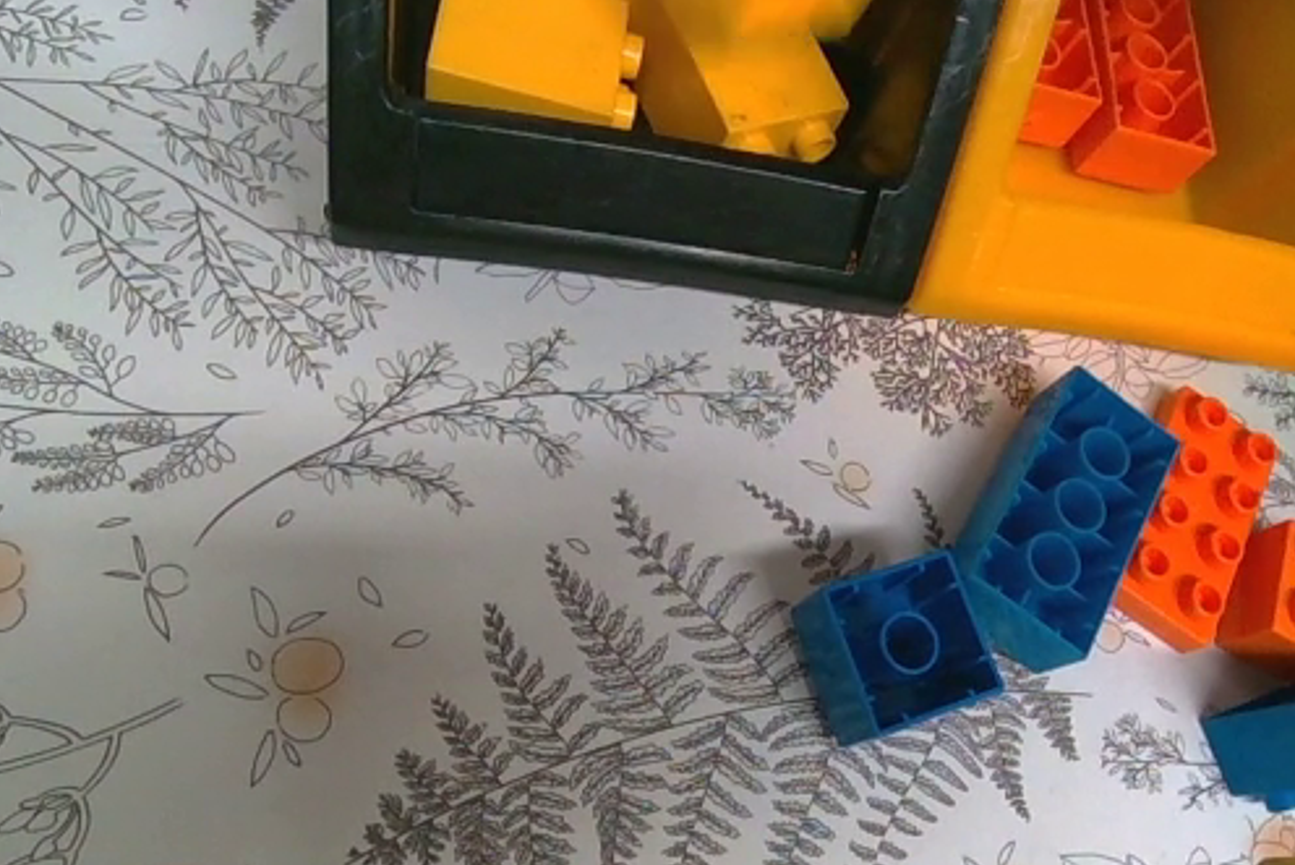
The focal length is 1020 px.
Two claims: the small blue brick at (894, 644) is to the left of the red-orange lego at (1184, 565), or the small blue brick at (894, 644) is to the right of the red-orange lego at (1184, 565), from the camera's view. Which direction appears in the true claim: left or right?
left
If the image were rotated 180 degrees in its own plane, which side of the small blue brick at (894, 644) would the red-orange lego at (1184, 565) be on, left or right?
left
